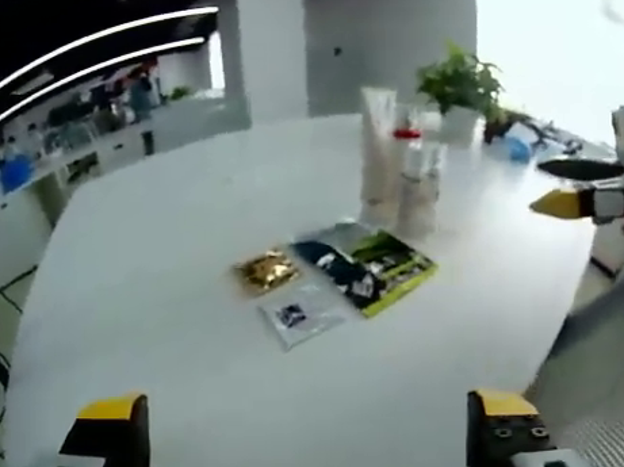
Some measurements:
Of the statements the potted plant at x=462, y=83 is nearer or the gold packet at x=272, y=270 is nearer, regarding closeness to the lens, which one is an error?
the potted plant is nearer

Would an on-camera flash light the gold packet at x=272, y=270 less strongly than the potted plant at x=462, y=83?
no

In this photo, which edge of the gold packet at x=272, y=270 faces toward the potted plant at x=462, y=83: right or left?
right

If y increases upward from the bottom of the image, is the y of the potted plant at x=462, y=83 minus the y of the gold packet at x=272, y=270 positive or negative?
positive

